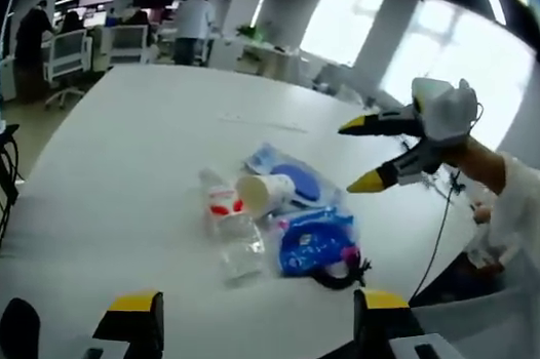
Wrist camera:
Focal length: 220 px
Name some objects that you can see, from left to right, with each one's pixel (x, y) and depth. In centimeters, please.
white office chair: [120, 44]; 153.2 cm
white office chair: [202, 51]; 234.5 cm
clear plastic bottle: [242, 246]; 27.0 cm
paper cup: [261, 195]; 31.0 cm
blue oval object: [306, 187]; 43.4 cm
blue plastic package: [311, 240]; 31.9 cm

